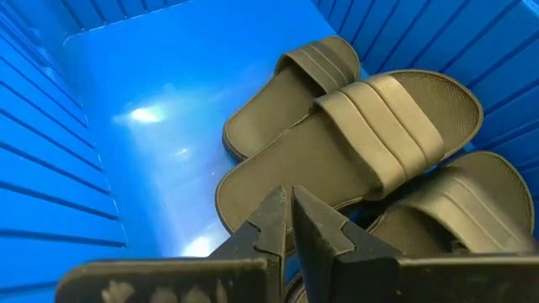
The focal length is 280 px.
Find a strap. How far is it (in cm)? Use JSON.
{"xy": [388, 130], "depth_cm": 23.5}
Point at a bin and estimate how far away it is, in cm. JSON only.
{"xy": [130, 72], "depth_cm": 38.2}
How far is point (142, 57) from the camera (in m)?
0.39
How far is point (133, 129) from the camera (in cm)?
35.1
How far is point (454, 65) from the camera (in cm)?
28.9
